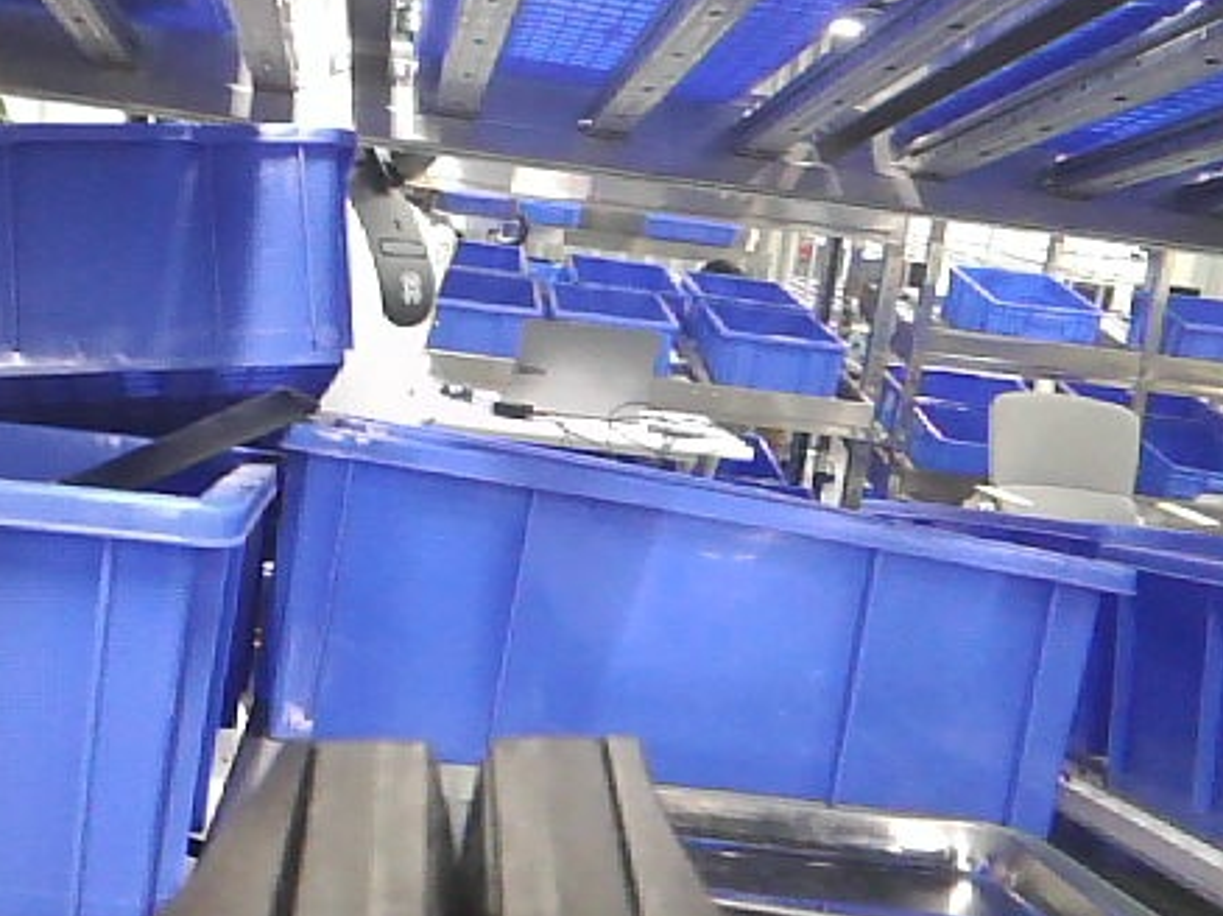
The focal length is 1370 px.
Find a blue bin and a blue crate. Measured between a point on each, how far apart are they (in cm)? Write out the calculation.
Blue bin: pixel (171, 252), depth ~ 97.4 cm
Blue crate: pixel (476, 590), depth ~ 75.2 cm
Offset in the image plane ~ 30.1 cm
Depth offset = 97.4 - 75.2 = 22.2 cm
Total distance = sqrt(offset in the image plane**2 + depth offset**2) = sqrt(30.1**2 + 22.2**2) = 37.4 cm
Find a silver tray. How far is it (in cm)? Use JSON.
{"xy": [841, 889], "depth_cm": 68.2}
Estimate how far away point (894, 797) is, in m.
0.77
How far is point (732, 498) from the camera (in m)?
0.74
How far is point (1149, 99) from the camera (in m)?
0.98
